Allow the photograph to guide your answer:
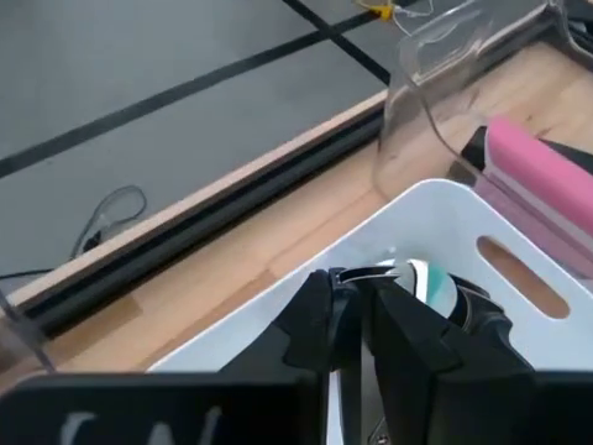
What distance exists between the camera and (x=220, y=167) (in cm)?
139.9

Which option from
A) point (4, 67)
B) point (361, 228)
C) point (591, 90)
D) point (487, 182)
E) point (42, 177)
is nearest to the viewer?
point (361, 228)

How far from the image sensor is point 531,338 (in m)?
0.22

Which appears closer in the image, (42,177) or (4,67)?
(42,177)

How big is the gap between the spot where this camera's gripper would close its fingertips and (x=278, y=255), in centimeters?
16.0

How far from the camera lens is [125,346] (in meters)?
0.23

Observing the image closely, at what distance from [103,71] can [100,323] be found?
1.63 m

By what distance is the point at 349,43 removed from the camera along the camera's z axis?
182.7 centimetres

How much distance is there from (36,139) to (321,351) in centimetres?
162.1

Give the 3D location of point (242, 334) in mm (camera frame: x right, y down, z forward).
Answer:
(-22, 47, 168)

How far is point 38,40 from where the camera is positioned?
164.1 centimetres

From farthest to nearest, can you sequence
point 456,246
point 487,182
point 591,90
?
1. point 591,90
2. point 487,182
3. point 456,246

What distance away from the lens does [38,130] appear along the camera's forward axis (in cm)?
140.8

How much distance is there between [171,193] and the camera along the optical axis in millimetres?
1326

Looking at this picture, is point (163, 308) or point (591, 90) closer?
point (163, 308)

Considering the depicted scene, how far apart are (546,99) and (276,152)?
283 mm

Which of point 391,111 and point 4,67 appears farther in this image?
point 4,67

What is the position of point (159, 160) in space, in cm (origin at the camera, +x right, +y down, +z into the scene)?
(-46.7, -21.4, 139.3)

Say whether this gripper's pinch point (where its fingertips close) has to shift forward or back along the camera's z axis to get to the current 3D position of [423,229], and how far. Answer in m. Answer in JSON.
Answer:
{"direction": "forward", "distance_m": 0.129}

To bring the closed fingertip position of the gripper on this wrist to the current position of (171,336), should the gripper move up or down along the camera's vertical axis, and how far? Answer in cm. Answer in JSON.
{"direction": "down", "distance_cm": 4.6}

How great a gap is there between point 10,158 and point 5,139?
3.66 inches

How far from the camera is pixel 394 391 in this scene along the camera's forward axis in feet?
0.26

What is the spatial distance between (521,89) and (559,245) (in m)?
0.20

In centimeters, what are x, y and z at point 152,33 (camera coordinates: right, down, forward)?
(-61.4, -80.6, 173.7)

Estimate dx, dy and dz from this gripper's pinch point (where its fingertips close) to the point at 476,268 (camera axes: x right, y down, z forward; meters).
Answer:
(0.093, 0.008, 0.126)

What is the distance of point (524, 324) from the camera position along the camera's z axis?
22.2cm

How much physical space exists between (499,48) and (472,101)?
0.276ft
